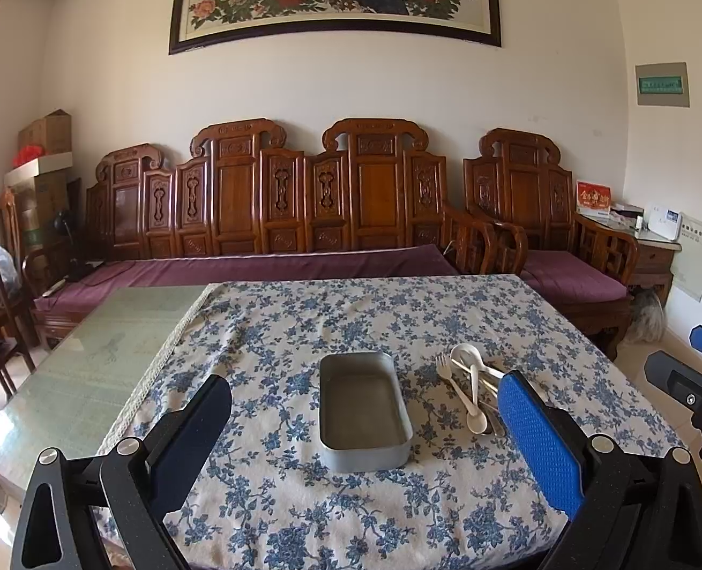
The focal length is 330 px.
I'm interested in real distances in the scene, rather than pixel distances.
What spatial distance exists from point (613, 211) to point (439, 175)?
1178mm

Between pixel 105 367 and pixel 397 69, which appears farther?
pixel 397 69

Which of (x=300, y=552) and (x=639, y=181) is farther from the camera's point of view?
(x=639, y=181)

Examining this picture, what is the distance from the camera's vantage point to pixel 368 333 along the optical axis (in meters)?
0.719

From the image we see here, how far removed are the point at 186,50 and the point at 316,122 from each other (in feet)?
2.945

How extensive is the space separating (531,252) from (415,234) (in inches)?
24.82

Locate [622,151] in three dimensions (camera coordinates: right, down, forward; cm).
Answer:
(182.0, -90.3, 152.1)

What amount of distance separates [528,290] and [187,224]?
159.4cm

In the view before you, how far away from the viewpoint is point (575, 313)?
1.108 meters

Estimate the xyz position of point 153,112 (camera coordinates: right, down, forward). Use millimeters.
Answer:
(-1127, -965, 1431)

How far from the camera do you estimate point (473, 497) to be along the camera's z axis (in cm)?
34.2

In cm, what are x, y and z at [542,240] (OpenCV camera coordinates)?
(106.3, -24.9, 160.2)

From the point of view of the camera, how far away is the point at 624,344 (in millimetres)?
1361

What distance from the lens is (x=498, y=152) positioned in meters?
1.537

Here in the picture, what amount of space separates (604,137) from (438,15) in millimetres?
1289

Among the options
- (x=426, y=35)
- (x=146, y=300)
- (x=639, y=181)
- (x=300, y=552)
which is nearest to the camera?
(x=300, y=552)

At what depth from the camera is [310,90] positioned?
1.449m

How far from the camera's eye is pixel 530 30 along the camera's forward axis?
1268 mm

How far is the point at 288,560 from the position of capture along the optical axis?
27.1 centimetres

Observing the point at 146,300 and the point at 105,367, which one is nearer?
the point at 105,367

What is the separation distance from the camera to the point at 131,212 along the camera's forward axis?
1557mm

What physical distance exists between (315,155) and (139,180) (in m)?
1.027

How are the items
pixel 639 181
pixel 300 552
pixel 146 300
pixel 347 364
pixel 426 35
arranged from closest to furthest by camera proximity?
pixel 300 552, pixel 347 364, pixel 146 300, pixel 426 35, pixel 639 181
